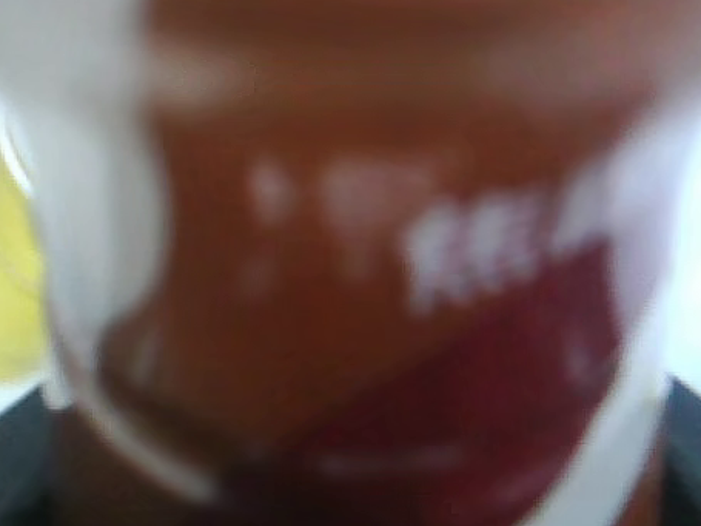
<question>Tell me the distance from the viewpoint to point (687,485). [millimeters] Answer in a sentence.</question>
<answer>From the viewpoint of this photo, point (687,485) is 72 mm away.</answer>
<question>Depth reading at point (39,406) (millimeters)? Answer in a sentence.</question>
<answer>Along the camera's viewing axis, point (39,406) is 88 mm out.</answer>
<question>Camera distance of point (649,423) (millimeters)? Answer in a sentence.</question>
<answer>The range from the camera to point (649,423) is 84 mm.</answer>
<question>Estimate the distance that separates point (23,421) and point (39,406). [millimeters] Answer in a sentence.</question>
<answer>The real-world distance between point (23,421) and point (39,406) is approximately 3 mm.</answer>
<question>In this picture, how far from the camera is point (672,520) (millimeters)? Answer in a sentence.</question>
<answer>The z-distance from the camera to point (672,520) is 70 mm.</answer>
<question>Give the depth of point (23,421) relative to the camera. [millimeters] Answer in a sentence.</question>
<answer>Point (23,421) sits 85 mm from the camera.</answer>
<question>How far would I have to move to get from point (687,485) to point (649,423) in a straight line (millimeters)? Answer in a sentence.</question>
<answer>The direct distance between point (687,485) and point (649,423) works out to 12 mm.</answer>
